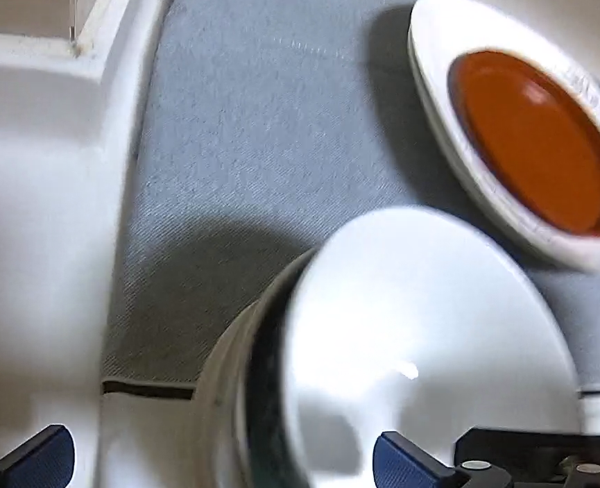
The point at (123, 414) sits 17.5 centimeters from the camera.
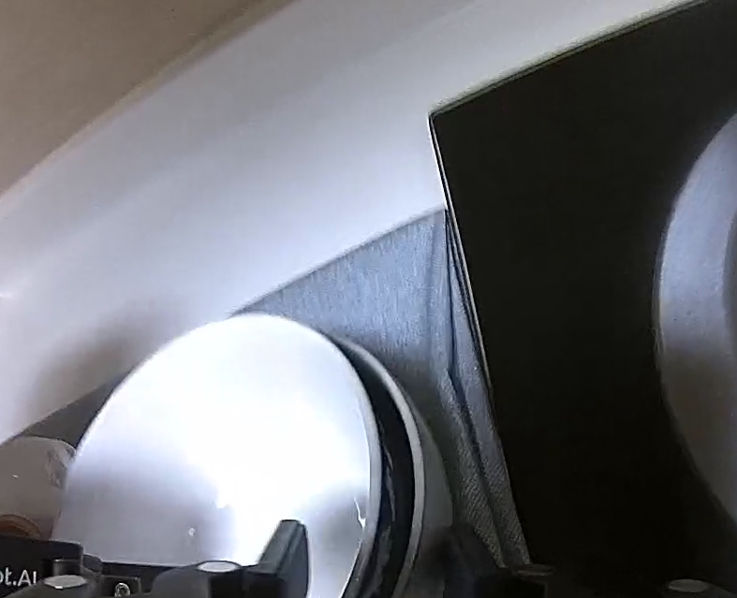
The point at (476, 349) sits 24.0 centimeters from the camera.
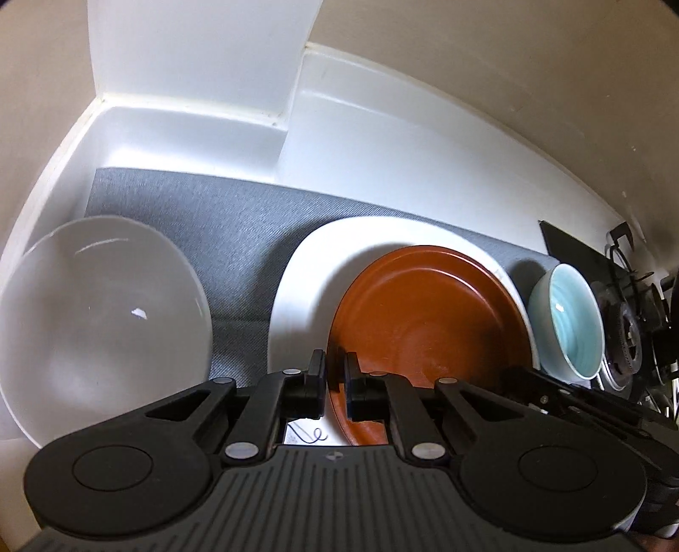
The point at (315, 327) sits 16.7 centimeters from the camera.
